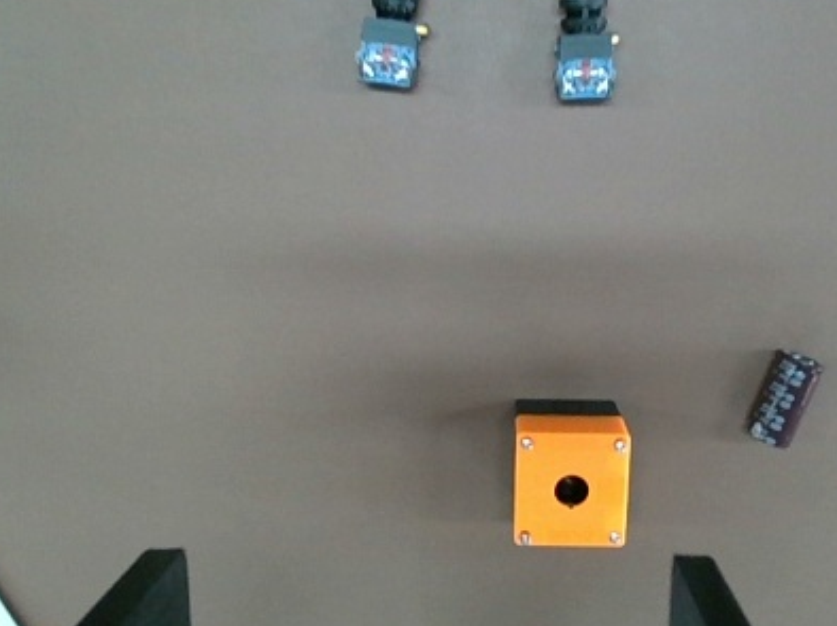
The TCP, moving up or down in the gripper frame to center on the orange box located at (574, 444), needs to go 9 cm down.
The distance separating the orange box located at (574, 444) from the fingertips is 37 cm.
